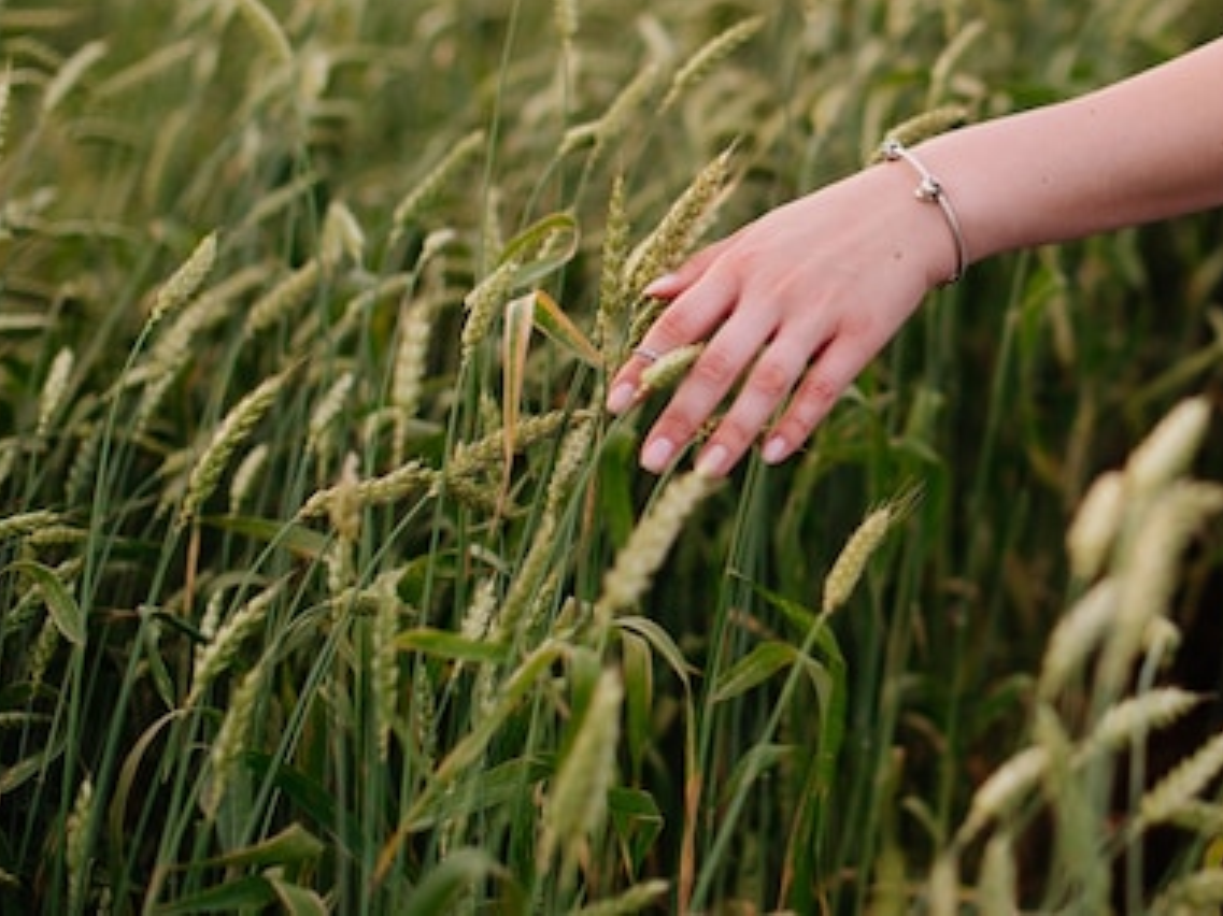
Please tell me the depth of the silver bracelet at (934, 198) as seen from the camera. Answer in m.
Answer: 1.34m
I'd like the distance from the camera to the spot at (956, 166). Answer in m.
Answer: 1.34m
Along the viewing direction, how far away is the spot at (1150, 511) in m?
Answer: 1.07m
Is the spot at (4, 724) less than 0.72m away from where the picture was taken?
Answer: no
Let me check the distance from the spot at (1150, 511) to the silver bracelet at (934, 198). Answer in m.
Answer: 0.30m
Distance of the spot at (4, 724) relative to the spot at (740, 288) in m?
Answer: 0.44m
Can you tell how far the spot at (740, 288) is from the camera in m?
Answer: 1.31m
